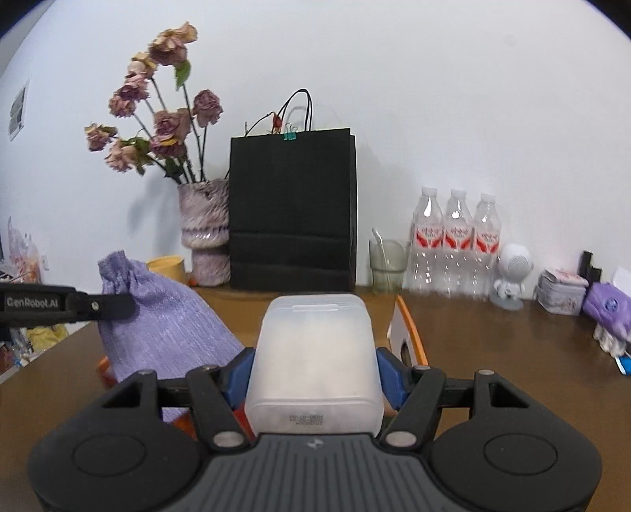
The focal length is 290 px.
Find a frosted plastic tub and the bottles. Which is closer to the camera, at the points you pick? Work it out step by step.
Frosted plastic tub: pixel (315, 354), depth ≈ 11.8 cm
Bottles: pixel (457, 244), depth ≈ 53.5 cm
Compare the depths: 11.8 < 53.5
Answer: frosted plastic tub
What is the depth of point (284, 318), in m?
0.139
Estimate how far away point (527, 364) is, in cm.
34.5
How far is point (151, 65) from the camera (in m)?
0.406
